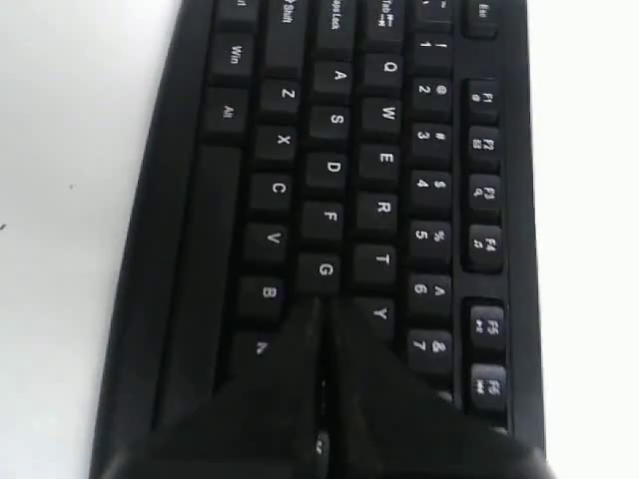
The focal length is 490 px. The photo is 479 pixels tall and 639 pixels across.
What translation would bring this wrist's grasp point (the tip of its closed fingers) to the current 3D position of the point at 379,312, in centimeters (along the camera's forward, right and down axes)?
(4.5, 1.9, -0.2)

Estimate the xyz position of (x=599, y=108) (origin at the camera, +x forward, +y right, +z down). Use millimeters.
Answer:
(206, 116, -46)

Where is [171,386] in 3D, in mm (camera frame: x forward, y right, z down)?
(159, -48, 54)

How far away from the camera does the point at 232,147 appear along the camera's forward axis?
0.590 ft

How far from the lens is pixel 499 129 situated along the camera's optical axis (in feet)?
0.599

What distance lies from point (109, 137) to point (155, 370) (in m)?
0.094

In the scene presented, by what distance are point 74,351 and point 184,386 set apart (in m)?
0.048

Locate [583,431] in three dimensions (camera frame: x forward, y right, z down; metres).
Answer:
(0.177, 0.094, 0.076)

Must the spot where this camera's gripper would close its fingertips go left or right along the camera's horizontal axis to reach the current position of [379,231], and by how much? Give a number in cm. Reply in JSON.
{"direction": "right", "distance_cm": 2.0}

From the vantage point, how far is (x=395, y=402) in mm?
70

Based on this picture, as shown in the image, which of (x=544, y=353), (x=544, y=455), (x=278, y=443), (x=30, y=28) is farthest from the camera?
(x=30, y=28)

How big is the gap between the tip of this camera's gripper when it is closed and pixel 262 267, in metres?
0.056

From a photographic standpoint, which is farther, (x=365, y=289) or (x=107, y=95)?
(x=107, y=95)

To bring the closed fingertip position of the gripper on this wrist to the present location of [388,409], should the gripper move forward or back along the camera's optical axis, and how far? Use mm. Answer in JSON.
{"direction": "back", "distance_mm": 53}

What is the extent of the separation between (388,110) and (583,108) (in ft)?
0.287

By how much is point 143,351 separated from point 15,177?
0.290 feet

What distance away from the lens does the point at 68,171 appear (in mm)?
192

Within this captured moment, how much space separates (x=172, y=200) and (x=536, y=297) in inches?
5.19

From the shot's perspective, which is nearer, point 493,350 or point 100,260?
point 493,350

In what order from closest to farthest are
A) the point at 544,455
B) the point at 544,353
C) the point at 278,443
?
the point at 278,443
the point at 544,455
the point at 544,353

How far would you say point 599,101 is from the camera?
0.207 meters

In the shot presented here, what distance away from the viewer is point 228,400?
0.070m

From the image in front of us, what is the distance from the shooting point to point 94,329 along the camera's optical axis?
179 mm

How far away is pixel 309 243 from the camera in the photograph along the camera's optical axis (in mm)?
171

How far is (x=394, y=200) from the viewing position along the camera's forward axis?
174 mm

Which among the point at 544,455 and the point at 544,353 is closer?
the point at 544,455

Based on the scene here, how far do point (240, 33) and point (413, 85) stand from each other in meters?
0.069
